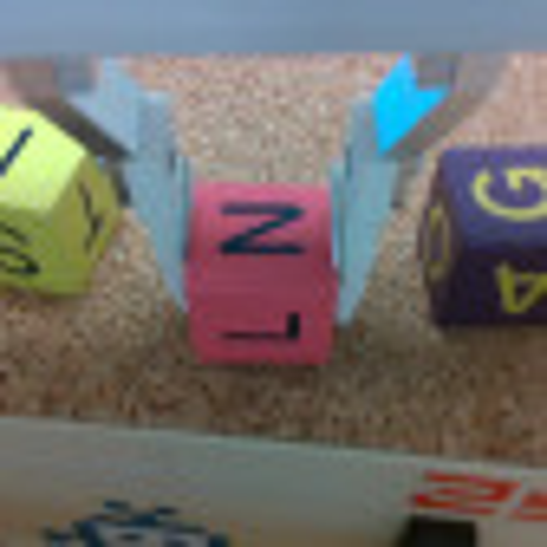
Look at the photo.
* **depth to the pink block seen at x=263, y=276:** 0.164 meters
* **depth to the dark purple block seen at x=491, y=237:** 0.160 meters
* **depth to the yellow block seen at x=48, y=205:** 0.166 meters
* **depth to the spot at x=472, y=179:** 0.170 meters
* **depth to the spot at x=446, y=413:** 0.173 meters
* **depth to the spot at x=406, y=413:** 0.173 meters
